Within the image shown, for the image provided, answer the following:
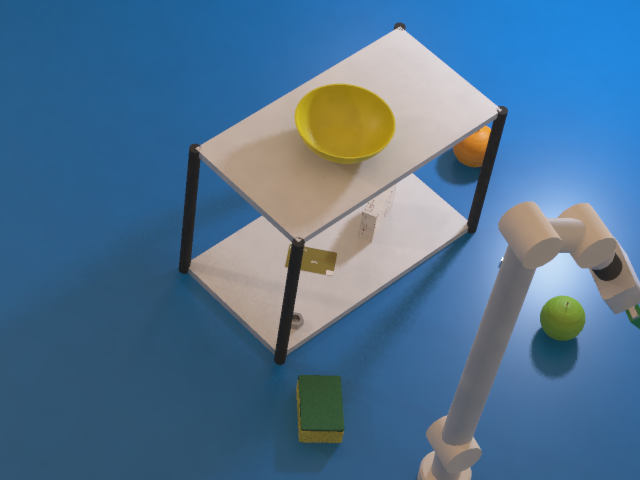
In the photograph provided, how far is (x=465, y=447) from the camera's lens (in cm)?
314.4

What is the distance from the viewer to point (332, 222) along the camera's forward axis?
10.471 ft

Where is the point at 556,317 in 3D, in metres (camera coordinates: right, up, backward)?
(0.407, -0.133, -3.435)

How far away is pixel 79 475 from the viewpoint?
126.09 inches

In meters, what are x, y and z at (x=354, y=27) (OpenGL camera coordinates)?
(0.068, 0.418, -3.925)

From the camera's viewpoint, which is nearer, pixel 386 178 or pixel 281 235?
pixel 386 178

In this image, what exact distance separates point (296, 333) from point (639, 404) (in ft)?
1.966

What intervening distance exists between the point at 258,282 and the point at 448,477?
511 millimetres

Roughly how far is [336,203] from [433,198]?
472mm

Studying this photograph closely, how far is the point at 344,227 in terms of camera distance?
11.734ft

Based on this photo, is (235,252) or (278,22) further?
(278,22)

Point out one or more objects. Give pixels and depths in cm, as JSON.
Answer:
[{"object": "sponge", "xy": [320, 409], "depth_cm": 328.7}, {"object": "box", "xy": [376, 214], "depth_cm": 351.3}]

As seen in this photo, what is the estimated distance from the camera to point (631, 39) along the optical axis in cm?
399.0

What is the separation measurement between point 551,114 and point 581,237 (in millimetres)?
1027

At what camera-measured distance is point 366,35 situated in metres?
3.915

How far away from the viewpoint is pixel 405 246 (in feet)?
11.692

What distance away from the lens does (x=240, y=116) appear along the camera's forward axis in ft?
12.272

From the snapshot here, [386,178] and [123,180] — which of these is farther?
[123,180]
